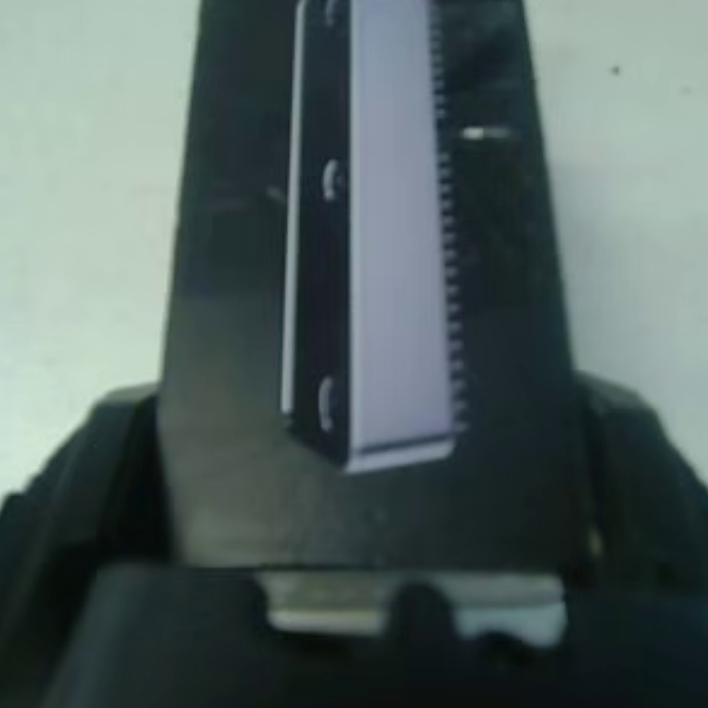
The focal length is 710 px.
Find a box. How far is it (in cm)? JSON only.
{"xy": [370, 392], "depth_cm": 9.1}
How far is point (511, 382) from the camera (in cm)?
9.1
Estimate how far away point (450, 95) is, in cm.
10.6
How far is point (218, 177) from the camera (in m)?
0.103
